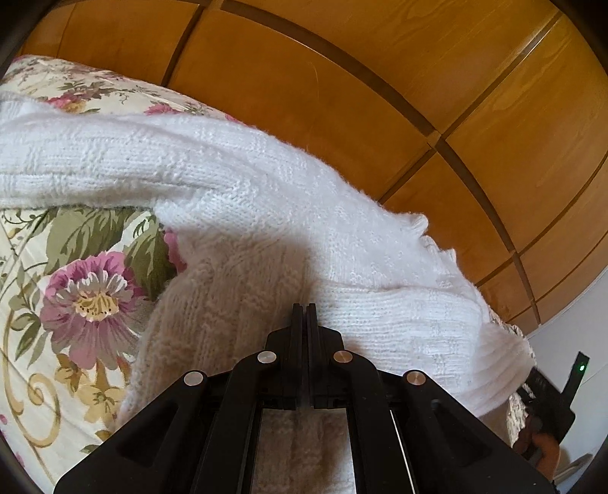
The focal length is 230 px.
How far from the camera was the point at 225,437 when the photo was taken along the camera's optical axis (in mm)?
42

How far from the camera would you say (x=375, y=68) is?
0.220m

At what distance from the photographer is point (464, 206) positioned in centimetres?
33.8

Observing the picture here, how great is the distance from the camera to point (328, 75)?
235 mm

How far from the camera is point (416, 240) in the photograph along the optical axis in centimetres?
23.5

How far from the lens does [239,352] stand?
86 mm

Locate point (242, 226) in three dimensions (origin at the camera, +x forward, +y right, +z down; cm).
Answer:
(11.0, -3.0, -1.3)

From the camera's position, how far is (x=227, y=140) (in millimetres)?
115

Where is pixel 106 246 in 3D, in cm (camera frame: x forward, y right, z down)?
(8.1, -9.2, -0.3)

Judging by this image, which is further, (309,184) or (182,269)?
(309,184)

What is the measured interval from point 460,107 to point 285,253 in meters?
0.332

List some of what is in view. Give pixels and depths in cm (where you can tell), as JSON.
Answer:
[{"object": "white knitted garment", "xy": [266, 182], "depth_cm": 12.2}, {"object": "floral bedspread", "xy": [84, 296]}, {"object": "green light", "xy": [581, 368]}]

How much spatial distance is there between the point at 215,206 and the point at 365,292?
93mm

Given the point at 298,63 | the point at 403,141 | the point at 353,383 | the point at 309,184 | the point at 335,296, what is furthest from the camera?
the point at 403,141

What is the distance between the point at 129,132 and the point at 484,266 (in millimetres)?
620

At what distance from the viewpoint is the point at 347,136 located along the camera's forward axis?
0.292 meters

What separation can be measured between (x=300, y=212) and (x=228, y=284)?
0.195ft

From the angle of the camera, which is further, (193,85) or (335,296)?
(193,85)
